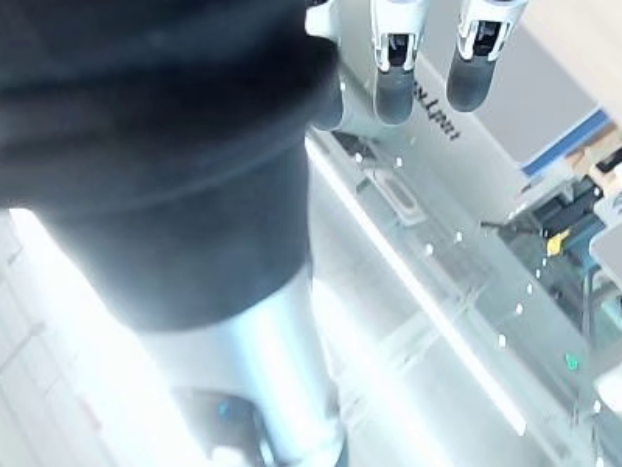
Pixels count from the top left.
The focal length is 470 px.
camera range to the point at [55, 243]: 2.6 inches
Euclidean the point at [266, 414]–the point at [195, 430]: 0.6 inches
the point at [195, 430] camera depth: 3.6 inches
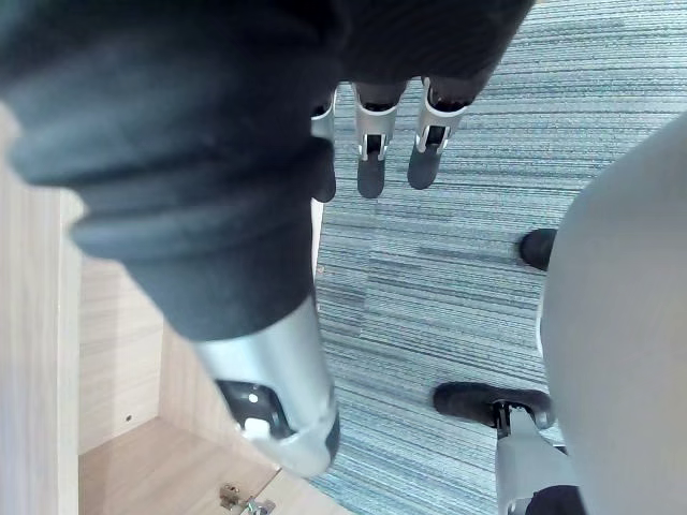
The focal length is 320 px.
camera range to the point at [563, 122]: 19.9 inches
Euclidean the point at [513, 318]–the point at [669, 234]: 19.0 inches
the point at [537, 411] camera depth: 20.9 inches
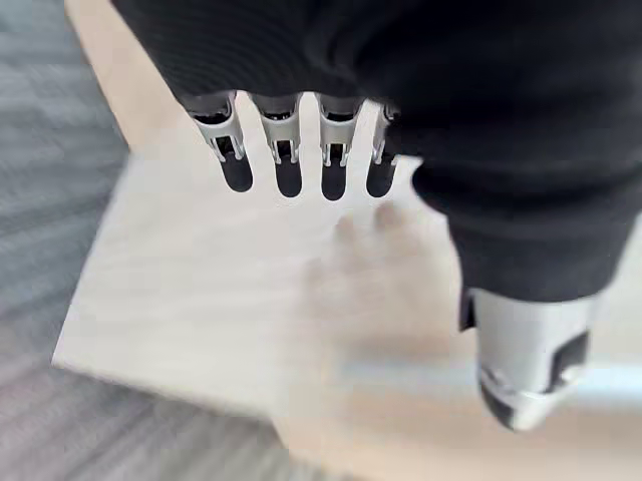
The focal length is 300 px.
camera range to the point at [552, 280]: 2.3 inches
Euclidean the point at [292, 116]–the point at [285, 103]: 0.6 inches
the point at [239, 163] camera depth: 5.9 inches
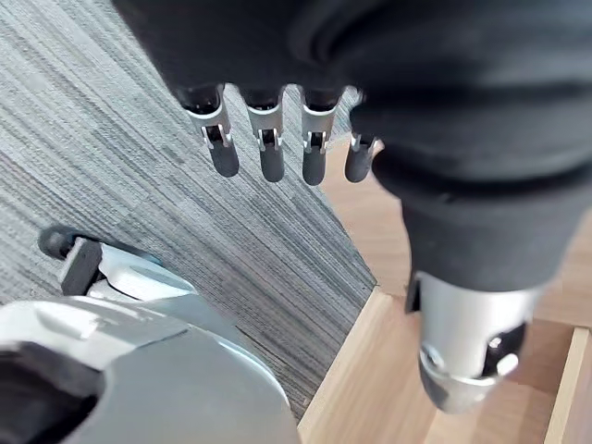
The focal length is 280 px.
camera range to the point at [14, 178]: 17.5 inches
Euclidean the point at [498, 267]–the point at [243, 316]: 24.5 inches
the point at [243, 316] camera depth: 24.3 inches
